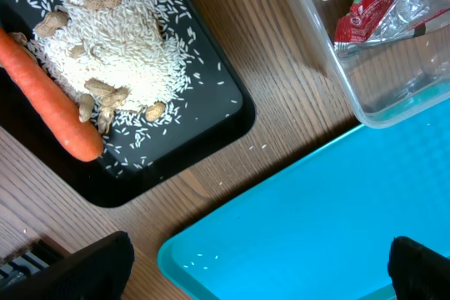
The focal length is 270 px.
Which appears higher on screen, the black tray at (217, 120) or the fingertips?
the black tray at (217, 120)
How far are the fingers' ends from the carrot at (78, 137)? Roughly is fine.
0.22 m
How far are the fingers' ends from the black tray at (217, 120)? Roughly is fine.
0.20 m
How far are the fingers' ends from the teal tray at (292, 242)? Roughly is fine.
0.29 m
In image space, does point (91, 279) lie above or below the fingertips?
below
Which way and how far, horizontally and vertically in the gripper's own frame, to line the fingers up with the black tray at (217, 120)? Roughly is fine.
left 0.05 m, down 0.02 m
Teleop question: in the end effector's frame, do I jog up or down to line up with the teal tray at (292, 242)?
down
